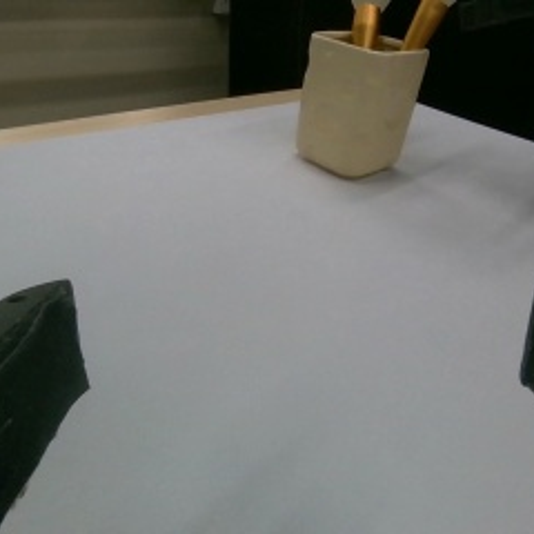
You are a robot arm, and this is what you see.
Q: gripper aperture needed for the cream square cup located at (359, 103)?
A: For the cream square cup located at (359, 103), the width is 10.0 cm.
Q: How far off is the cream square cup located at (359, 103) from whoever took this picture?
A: In this image, the depth of the cream square cup located at (359, 103) is roughly 39.1 cm.
